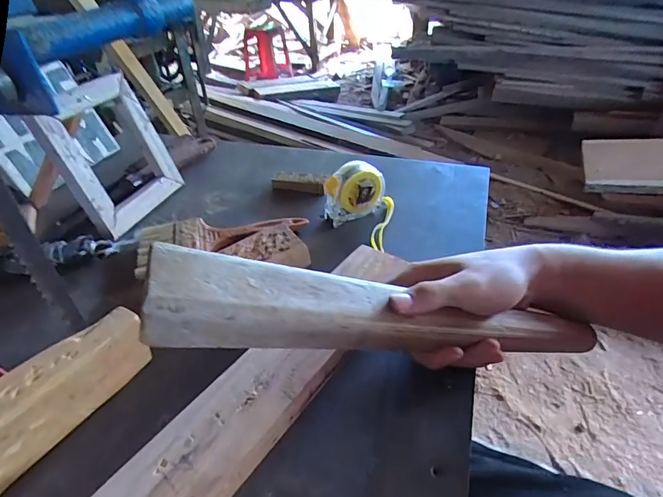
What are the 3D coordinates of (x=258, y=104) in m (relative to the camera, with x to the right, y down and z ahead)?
(-0.449, -0.884, 2.545)

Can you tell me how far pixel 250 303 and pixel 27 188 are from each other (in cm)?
50.1

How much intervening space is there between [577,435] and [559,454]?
2.88 inches

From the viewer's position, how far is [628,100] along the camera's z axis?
1.821 metres

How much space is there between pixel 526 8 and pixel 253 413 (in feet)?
5.937

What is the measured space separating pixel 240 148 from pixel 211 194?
0.168 metres

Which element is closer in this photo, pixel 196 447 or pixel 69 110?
pixel 196 447

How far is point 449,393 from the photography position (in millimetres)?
323

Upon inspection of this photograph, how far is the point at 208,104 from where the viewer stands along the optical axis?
228.5 centimetres

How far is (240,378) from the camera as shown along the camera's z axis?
1.005 feet

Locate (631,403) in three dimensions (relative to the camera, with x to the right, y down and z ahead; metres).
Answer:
(0.780, 0.404, 1.091)

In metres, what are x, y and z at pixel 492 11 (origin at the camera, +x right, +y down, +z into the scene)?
(0.648, -0.956, 1.683)

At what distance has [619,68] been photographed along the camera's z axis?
68.58 inches

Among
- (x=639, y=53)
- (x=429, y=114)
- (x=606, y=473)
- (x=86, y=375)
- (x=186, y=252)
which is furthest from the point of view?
(x=429, y=114)

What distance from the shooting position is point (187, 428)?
10.90 inches

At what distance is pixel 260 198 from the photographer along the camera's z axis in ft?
1.857

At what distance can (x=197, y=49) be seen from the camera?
2.021m

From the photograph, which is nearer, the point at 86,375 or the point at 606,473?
the point at 86,375

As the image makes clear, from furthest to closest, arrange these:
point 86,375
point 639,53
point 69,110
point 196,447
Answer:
point 639,53
point 69,110
point 86,375
point 196,447

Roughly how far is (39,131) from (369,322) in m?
0.389

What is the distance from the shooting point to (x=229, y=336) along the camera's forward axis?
24.6cm

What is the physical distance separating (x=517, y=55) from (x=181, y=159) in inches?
68.18

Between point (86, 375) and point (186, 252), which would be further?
point (86, 375)
